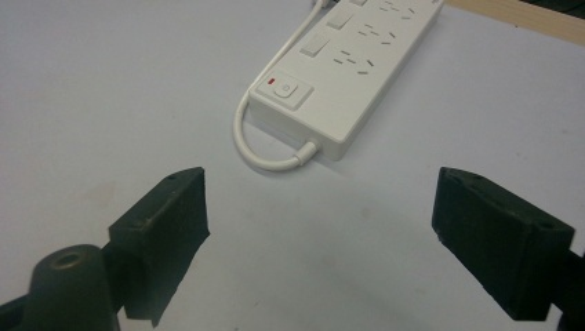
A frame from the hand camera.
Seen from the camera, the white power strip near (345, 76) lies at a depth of 24.0 centimeters.
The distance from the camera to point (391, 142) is 23.8 centimeters.
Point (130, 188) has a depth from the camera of 21.7 centimeters.
